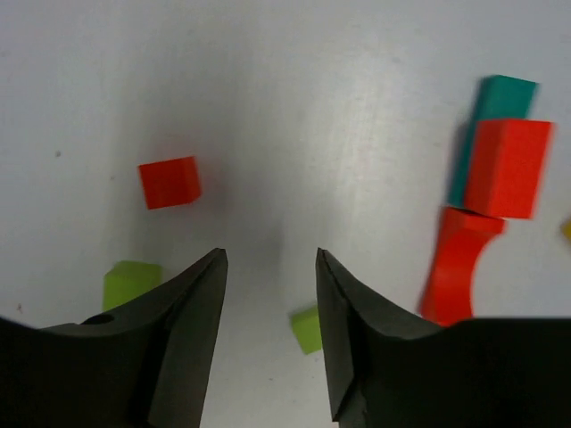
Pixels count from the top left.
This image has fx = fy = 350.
### To slide the teal bar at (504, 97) toward the red block at (171, 182), which way should I push it, right or left, from the camera's view?
Left

### Ignoring the half of the frame that the teal bar is in, which half remains to look at, left or right?
Left

### If you cut the photo in half but wanted to keep the red block at (171, 182), which half would you keep, left or right?
Left

